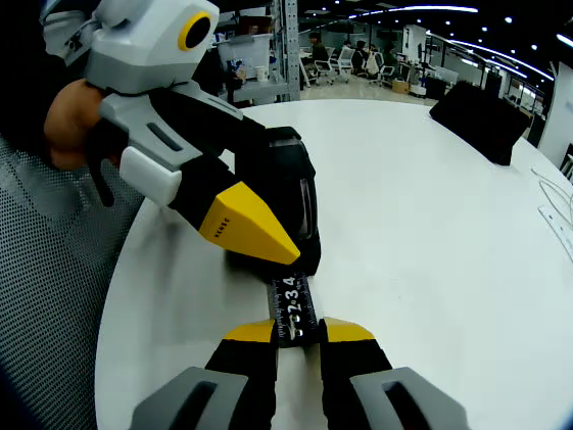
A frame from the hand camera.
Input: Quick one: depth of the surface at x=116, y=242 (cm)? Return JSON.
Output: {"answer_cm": 19.1}
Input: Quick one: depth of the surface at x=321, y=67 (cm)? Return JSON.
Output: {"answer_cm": 384.2}
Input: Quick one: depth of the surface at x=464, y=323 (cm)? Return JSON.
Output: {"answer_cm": 10.0}
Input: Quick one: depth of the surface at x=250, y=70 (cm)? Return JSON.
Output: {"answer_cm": 97.9}
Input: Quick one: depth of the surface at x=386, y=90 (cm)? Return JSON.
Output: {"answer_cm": 362.2}
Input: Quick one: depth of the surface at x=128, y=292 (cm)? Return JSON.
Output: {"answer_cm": 14.0}
